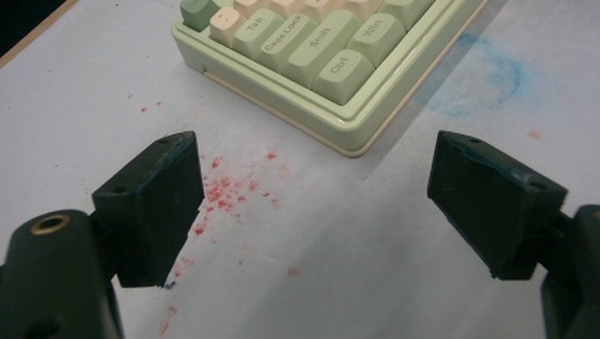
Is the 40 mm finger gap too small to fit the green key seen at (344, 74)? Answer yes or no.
No.
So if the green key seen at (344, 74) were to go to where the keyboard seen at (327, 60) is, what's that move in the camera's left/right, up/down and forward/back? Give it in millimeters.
6 mm to the left; 9 mm up; 10 mm forward.
